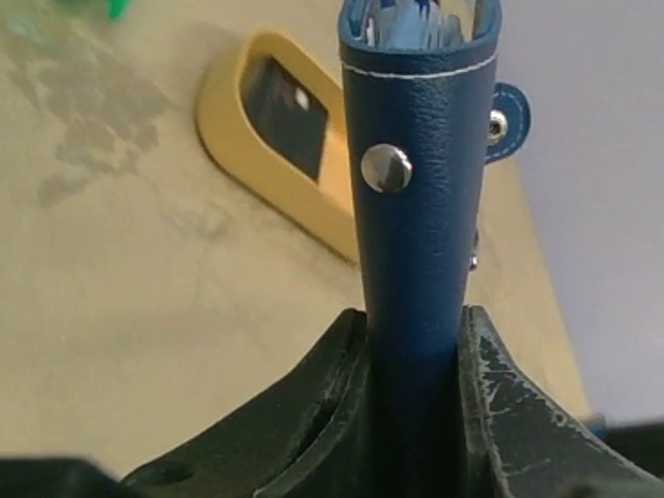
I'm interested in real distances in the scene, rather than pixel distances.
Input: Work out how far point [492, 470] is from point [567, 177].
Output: 0.814 m
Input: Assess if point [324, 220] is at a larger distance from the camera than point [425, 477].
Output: yes
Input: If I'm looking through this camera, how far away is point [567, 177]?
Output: 0.840 m
